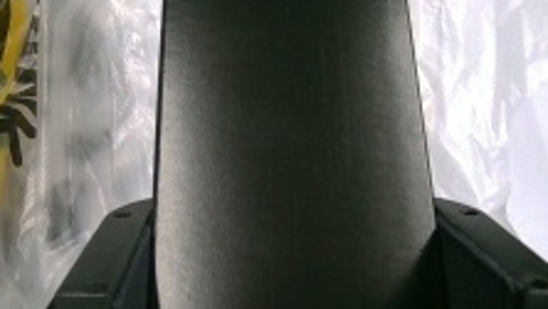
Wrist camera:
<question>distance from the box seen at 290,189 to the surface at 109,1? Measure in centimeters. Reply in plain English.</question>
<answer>The Euclidean distance from the box seen at 290,189 to the surface at 109,1 measures 19.9 cm.</answer>
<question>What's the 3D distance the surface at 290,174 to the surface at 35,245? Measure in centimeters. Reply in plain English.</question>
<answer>Straight-line distance, the surface at 290,174 to the surface at 35,245: 15.5 cm.</answer>
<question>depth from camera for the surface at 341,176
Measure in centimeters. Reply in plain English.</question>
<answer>The estimated depth of the surface at 341,176 from the camera is 9.3 cm.</answer>
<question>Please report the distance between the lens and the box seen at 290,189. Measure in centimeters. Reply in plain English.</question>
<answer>Measured from the camera, the box seen at 290,189 is 9.1 cm away.</answer>
